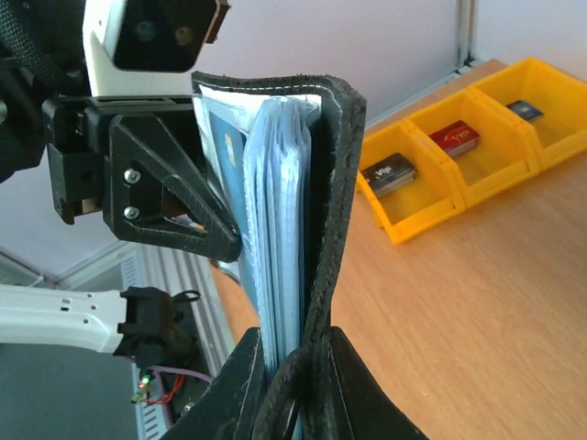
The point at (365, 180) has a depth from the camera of 22.5 in.
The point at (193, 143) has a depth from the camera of 7.6 in.
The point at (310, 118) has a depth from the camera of 3.1 in.
